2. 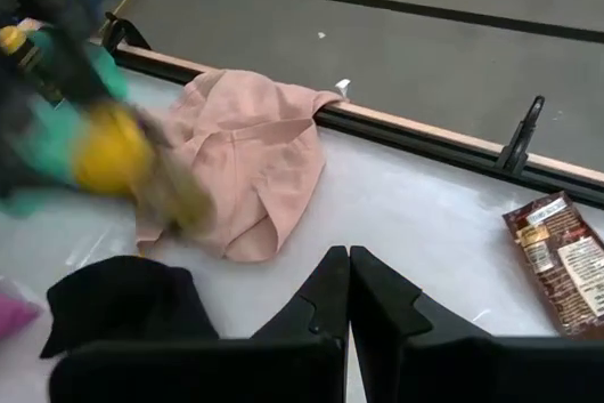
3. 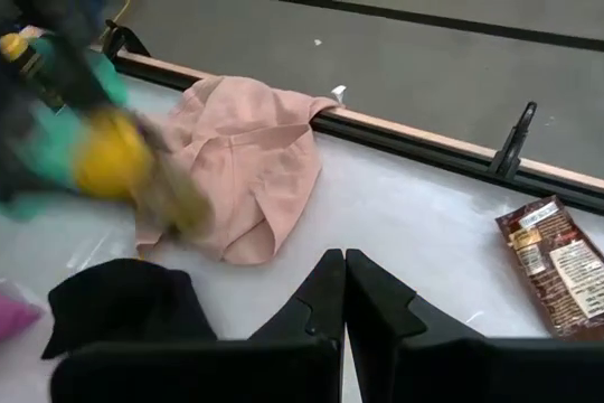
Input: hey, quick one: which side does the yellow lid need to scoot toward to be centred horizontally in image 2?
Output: right
